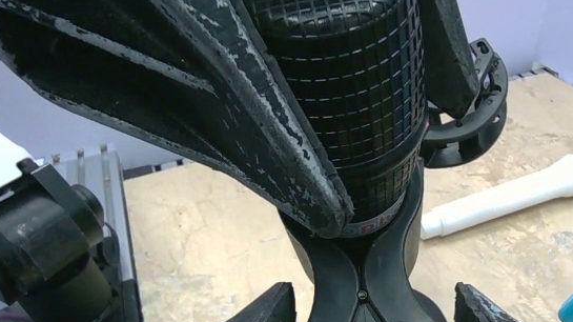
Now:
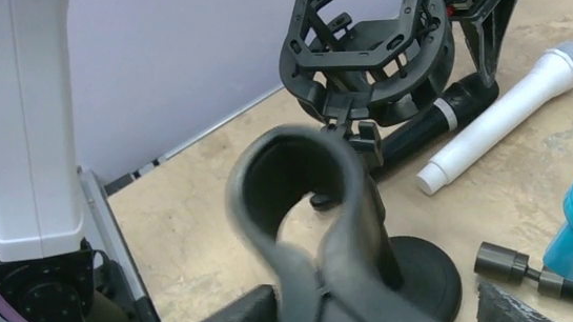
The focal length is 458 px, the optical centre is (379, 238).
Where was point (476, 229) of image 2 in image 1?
hidden
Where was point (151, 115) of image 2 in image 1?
hidden
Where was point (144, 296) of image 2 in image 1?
[132, 279]
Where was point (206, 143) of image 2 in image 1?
hidden
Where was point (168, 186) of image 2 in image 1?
[186, 185]
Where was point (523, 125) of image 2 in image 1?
[534, 214]
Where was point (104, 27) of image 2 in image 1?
hidden
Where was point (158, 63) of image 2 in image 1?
hidden
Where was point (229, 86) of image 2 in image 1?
hidden
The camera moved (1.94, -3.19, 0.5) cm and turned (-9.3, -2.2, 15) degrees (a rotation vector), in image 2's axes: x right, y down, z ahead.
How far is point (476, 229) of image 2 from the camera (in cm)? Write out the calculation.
In image 1: hidden, so can't triangulate
Estimated depth ≈ 42.7 cm
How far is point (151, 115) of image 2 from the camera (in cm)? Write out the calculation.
In image 1: hidden, so can't triangulate
Estimated depth ≈ 61.6 cm
